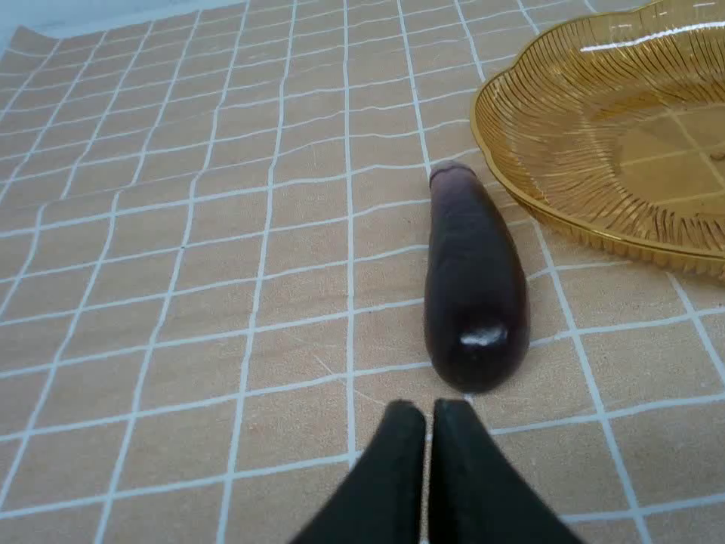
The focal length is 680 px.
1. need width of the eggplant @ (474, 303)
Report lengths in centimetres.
4.0 centimetres
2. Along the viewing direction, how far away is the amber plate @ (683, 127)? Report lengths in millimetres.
380 millimetres
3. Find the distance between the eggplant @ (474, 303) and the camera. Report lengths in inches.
10.1 inches
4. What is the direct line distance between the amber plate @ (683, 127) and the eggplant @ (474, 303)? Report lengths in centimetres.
20.0 centimetres
